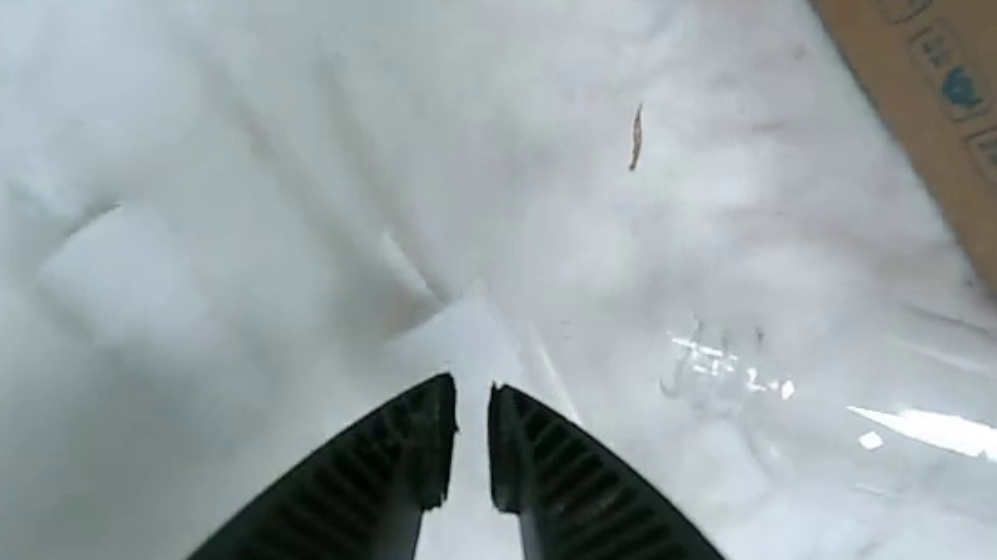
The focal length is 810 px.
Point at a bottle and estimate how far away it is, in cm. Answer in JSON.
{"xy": [909, 405], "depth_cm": 18.6}
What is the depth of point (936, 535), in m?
0.186
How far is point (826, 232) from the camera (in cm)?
18.7
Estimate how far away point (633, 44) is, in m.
0.183
